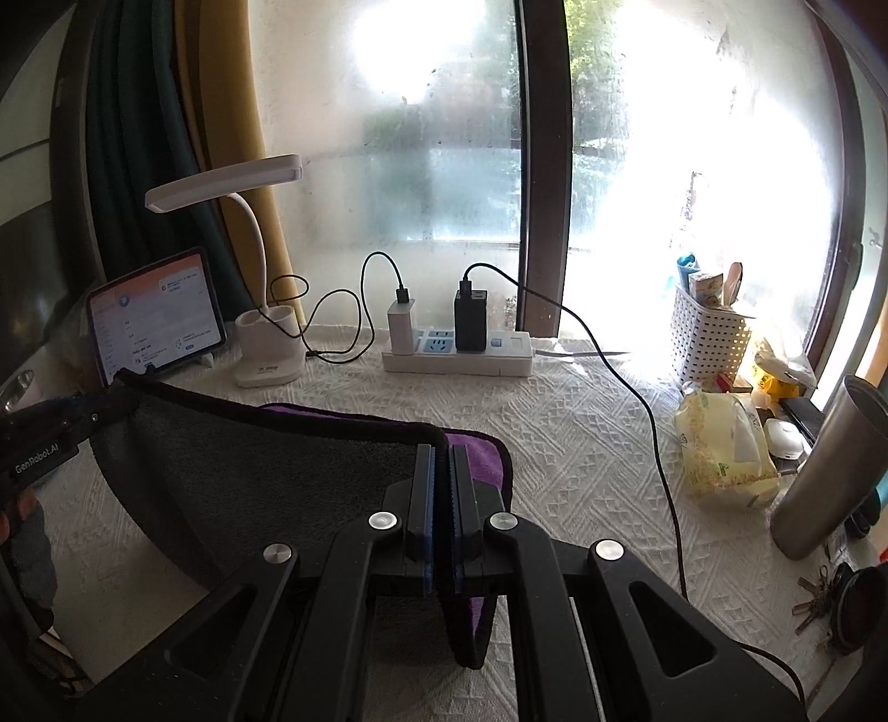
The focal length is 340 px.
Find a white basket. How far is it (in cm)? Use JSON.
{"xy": [710, 339], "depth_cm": 31.4}
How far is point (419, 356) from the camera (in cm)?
42.0
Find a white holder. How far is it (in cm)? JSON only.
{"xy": [272, 359], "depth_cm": 44.2}
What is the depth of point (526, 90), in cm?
38.1
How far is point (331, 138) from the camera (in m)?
0.48
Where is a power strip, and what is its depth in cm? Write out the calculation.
Position in the image: (510, 354)
Endpoints: (382, 350), (533, 354)
Size in the image = √((533 − 382)² + (354 − 350)²) = 151 px
Actual size ≈ 18.7 cm
Distance from the camera = focal length × actual size ÷ size in the image = 340 × 18.7 ÷ 151 = 42.1 cm
